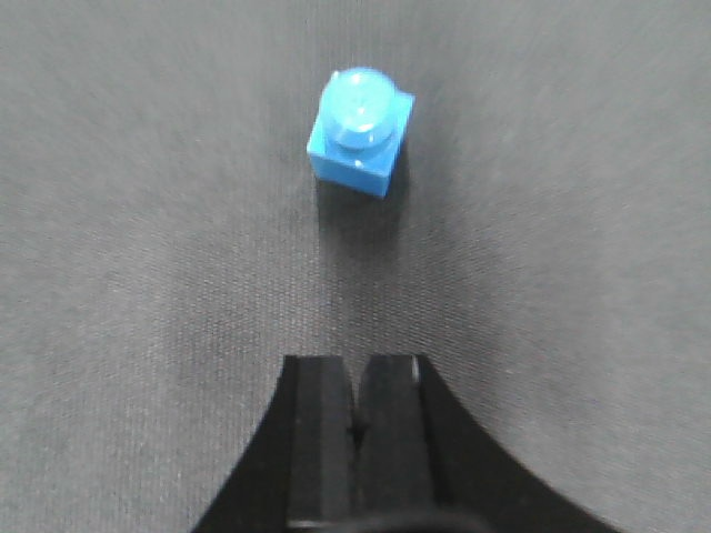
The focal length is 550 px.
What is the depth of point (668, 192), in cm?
23.6
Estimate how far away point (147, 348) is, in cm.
23.5
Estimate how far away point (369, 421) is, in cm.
9.2
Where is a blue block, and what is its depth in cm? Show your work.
Pixel: (357, 138)
Edge pixels: (317, 114), (401, 141)
Size in pixels = sqrt((401 - 317)^2 + (141 - 114)^2) = 88 px
Physical size: about 3.4 cm
Depth = focal length * physical size / size in pixels = 550 * 3.4 / 88 = 21.2 cm
